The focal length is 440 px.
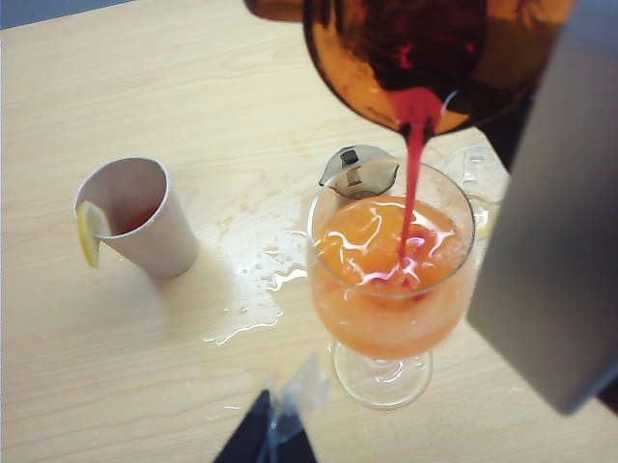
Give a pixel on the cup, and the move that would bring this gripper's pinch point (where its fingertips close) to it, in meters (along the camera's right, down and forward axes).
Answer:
[435, 47], offset (0.037, -0.081, 0.008)

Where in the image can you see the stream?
(413,175)

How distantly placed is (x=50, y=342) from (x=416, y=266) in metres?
0.339

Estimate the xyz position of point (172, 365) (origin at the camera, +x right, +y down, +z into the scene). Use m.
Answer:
(-0.117, 0.107, 0.356)

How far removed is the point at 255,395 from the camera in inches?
13.25

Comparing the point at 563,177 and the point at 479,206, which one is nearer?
the point at 563,177

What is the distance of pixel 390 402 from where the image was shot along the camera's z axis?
32.3 cm

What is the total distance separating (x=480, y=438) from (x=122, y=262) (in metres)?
0.335

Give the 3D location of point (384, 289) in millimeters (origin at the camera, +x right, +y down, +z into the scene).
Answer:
(29, 25, 188)

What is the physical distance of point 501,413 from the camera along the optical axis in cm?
31.2

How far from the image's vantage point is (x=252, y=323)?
0.367 m

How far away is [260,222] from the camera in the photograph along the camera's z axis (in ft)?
1.376

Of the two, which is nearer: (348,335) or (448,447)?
(348,335)

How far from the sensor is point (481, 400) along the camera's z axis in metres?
0.317

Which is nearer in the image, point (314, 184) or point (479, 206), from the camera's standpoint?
point (479, 206)

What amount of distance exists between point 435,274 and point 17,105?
587 mm

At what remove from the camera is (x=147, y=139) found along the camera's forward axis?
49.5 cm

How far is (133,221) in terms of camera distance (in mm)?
391

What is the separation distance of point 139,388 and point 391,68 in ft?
1.094

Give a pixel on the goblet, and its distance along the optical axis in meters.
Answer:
(392, 280), 0.191 meters
